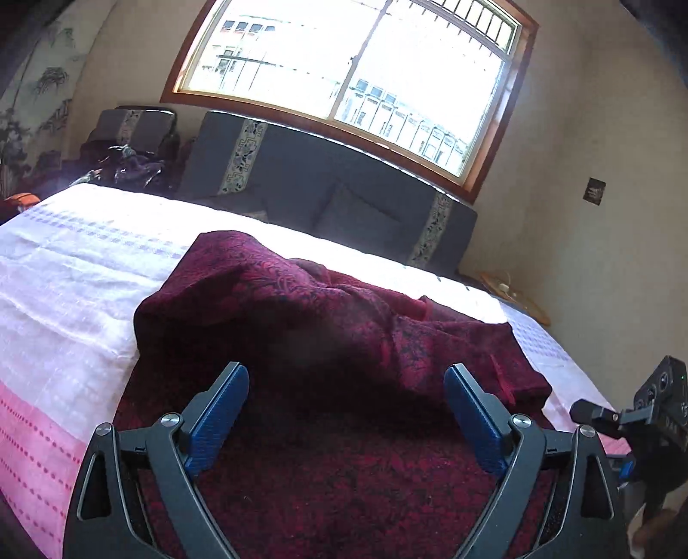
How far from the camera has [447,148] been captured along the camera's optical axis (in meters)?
1.506

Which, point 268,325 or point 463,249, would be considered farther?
point 463,249

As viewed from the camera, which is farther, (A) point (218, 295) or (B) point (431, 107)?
(B) point (431, 107)

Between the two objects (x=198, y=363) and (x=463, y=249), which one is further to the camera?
(x=463, y=249)

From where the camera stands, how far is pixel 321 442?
14.5cm

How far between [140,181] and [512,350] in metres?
1.053

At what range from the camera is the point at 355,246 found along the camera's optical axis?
1.199 meters

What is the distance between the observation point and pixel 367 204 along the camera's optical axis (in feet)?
3.904

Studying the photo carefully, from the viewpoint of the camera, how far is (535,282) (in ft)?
5.287

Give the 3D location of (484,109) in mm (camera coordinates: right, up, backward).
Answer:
(974, 1259, -1337)

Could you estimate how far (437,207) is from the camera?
4.279 feet

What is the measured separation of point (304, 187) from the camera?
1.150 meters

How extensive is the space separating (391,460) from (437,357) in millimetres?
115

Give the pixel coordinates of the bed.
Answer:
[60,292]

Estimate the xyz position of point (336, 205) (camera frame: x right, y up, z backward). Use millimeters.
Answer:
(-38, 379, -1139)

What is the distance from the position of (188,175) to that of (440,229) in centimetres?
132.5

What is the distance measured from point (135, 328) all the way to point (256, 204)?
3.578 feet

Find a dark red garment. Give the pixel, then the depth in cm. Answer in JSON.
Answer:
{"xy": [327, 327], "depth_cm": 17.4}

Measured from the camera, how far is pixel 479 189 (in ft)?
4.824
